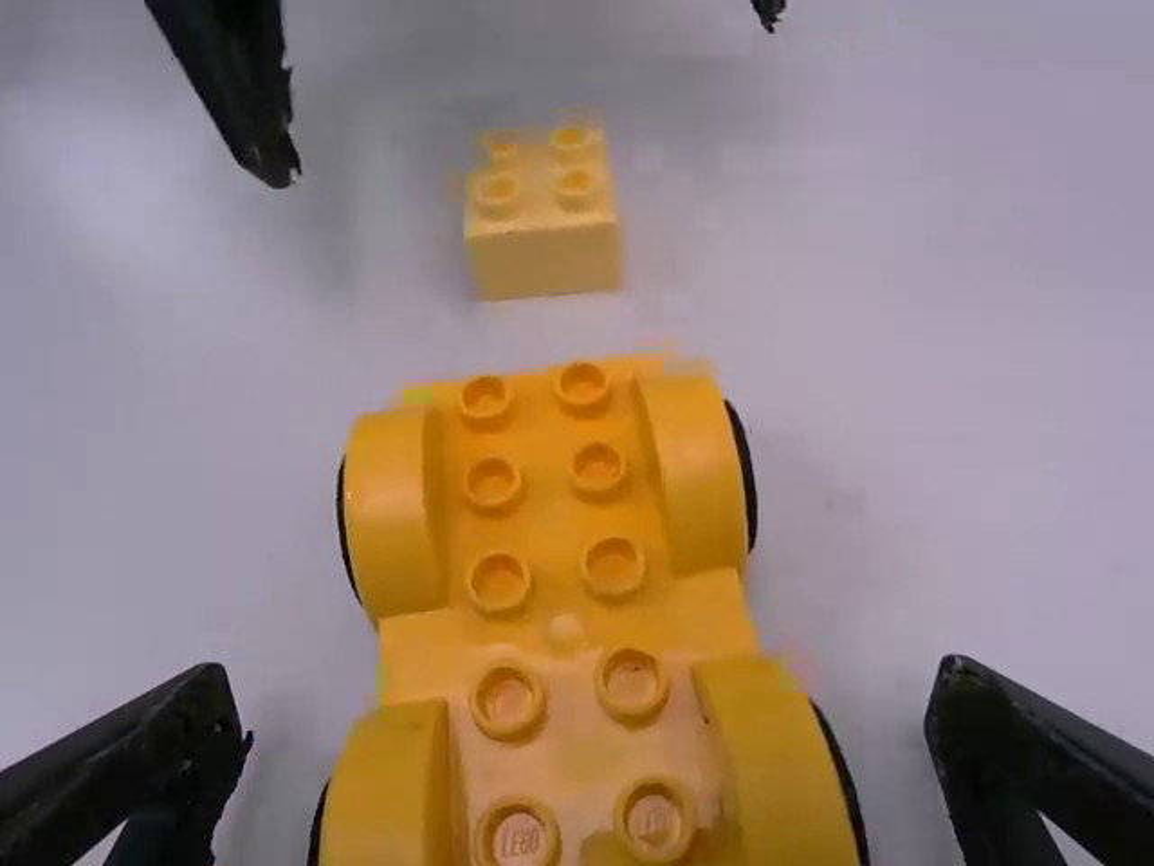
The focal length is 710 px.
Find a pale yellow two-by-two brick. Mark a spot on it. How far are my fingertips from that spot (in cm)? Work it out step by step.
Where the fingertips would meet: pixel (584, 700), depth ≈ 9.5 cm
Pale yellow two-by-two brick: pixel (543, 237), depth ≈ 14.6 cm
Ahead = object depth - fingertip depth = 14.6 - 9.5 = 5.1 cm
Right of the fingertips ≈ -0.8 cm
Down from the fingertips ≈ -7.7 cm
Straight-line distance = √(ahead² + right² + down²) = √(5.1² + (-0.8)² + (-7.7)²) = 9.3 cm
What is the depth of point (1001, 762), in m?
0.078
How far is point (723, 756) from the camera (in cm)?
8.0
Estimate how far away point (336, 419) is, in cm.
14.6
